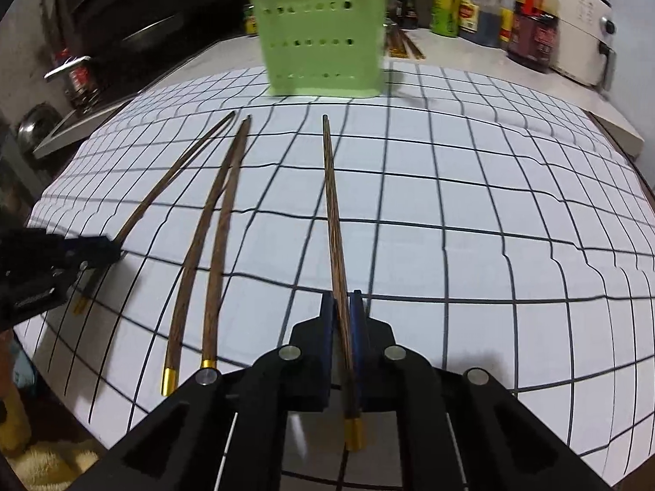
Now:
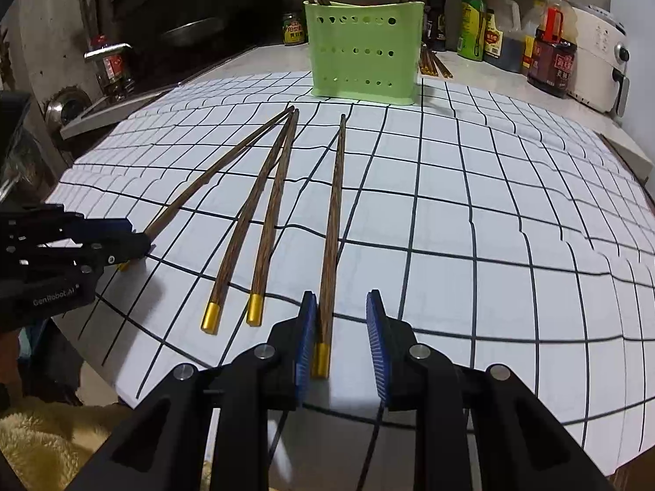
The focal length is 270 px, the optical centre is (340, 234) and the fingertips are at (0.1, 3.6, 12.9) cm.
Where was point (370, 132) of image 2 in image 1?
[329, 137]
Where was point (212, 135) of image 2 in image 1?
[164, 156]
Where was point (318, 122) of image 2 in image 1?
[271, 130]
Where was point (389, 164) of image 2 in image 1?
[349, 178]
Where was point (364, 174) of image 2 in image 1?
[320, 195]
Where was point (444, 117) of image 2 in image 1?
[414, 109]
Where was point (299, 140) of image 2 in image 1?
[249, 156]
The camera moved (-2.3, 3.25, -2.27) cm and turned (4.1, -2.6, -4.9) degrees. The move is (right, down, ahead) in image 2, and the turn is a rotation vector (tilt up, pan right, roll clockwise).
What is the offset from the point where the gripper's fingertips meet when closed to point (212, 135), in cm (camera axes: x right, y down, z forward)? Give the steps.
In image 1: (164, 156)
Lens distortion: too large to triangulate
Estimated depth ≈ 26.9 cm
Right of the camera ≈ -14.7 cm
Down from the camera ≈ -11.3 cm
From the fingertips = (right, down, depth) − fingertips = (-14.7, -11.3, 26.9) − (0.1, 3.6, 12.9) = (-14.8, -14.9, 14.0) cm
Is that point where the fingertips would close? no
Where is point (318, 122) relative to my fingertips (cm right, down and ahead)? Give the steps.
In image 1: (271, 130)
Lens distortion: small
Corrected for the turn = (271, 130) rotated by (-4.1, 2.6, 4.9) degrees = (293, 148)
Shift in y = 148 − 122 = 26 px
Pixels from centre = 148 − 234 = -86 px
Depth = (focal length × move down − pixels from centre × move ahead) ÷ shift = (270 × 3.25 − (-86) × (-2.27)) ÷ 26 = (877.5 − 195.22) ÷ 26 = 682.28 ÷ 26 = 26.2 cm
Right of the camera ≈ -2.3 cm
Down from the camera ≈ -11.6 cm
From the fingertips = (right, down, depth) − fingertips = (-2.3, -11.6, 26.2) − (0.1, 3.6, 12.9) = (-2.4, -15.2, 13.3) cm
Is that point where the fingertips would close? no
